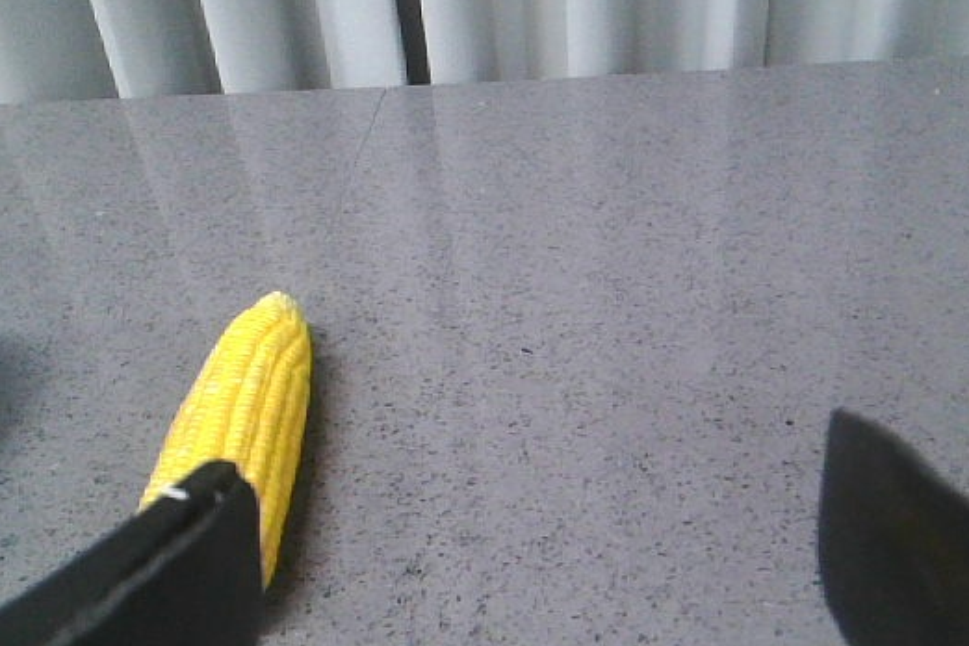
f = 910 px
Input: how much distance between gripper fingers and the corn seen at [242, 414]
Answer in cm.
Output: 25.7 cm
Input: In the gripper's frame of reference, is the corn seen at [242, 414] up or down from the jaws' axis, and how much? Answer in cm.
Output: 10.3 cm down
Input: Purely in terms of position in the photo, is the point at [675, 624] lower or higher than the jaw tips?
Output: lower
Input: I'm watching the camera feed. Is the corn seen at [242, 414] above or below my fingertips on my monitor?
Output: above
